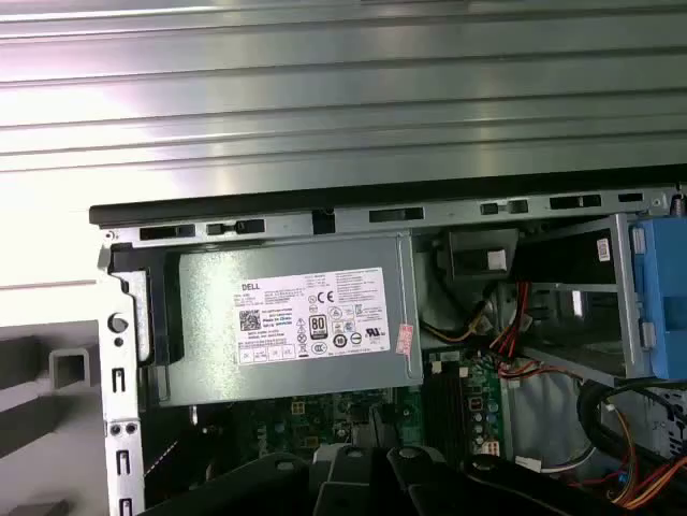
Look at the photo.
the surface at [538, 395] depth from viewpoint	36.9 cm
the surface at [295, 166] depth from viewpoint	37.6 cm
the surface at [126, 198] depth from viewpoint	37.0 cm
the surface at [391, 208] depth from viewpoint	20.8 cm
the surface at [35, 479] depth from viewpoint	35.1 cm
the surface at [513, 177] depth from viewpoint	21.0 cm
